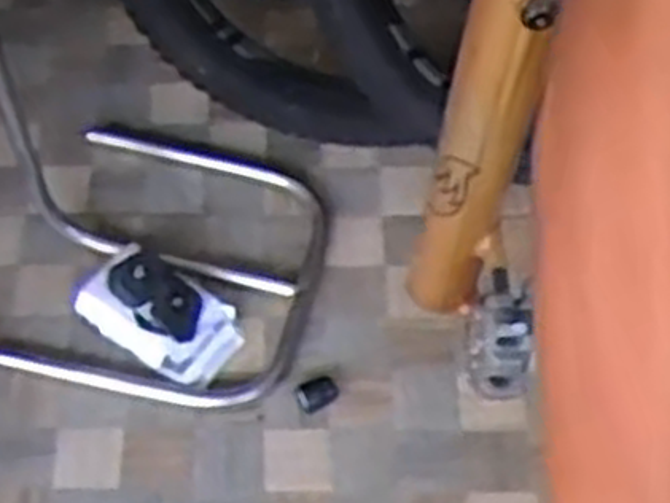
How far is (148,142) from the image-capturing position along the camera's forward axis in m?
1.411

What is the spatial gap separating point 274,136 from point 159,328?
28.9 cm

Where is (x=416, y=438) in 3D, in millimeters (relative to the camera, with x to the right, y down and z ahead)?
(78, 182, 1224)

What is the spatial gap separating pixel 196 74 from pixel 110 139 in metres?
0.161

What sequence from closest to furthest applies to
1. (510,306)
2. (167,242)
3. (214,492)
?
1. (510,306)
2. (214,492)
3. (167,242)

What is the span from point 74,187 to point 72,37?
0.699 feet

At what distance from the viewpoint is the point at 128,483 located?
3.843ft

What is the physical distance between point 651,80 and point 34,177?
1047 millimetres

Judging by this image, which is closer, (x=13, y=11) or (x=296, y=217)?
(x=296, y=217)

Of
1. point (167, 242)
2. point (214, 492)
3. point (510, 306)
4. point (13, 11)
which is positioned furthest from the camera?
point (13, 11)

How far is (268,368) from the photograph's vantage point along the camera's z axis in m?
1.261

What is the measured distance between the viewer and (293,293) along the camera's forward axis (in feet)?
4.319

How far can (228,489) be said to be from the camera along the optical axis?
118.1 centimetres

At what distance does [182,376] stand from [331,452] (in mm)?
169

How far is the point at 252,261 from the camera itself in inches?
52.82

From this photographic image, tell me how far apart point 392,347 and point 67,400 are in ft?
1.090

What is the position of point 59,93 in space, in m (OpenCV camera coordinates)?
(-0.320, -0.184, 1.421)

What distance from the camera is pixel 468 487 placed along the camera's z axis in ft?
3.954

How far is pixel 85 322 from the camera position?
4.123ft

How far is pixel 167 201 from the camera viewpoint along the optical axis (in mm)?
1378

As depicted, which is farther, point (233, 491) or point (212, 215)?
point (212, 215)

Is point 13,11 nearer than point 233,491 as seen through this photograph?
No

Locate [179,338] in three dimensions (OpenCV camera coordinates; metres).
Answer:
(-0.155, 0.086, 1.229)
